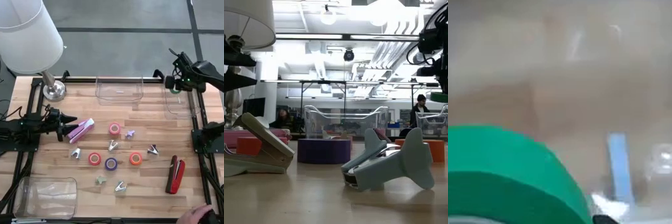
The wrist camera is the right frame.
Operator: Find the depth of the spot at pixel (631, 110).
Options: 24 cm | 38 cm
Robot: 24 cm
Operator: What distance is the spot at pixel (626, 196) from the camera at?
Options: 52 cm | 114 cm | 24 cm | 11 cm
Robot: 24 cm
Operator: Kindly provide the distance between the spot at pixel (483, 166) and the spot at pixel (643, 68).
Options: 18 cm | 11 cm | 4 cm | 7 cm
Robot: 18 cm
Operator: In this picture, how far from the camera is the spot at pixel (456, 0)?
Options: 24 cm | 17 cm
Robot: 24 cm
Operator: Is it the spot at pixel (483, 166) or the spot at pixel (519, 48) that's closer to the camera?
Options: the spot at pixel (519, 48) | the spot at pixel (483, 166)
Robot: the spot at pixel (483, 166)
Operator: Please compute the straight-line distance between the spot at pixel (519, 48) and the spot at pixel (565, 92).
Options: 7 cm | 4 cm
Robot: 4 cm
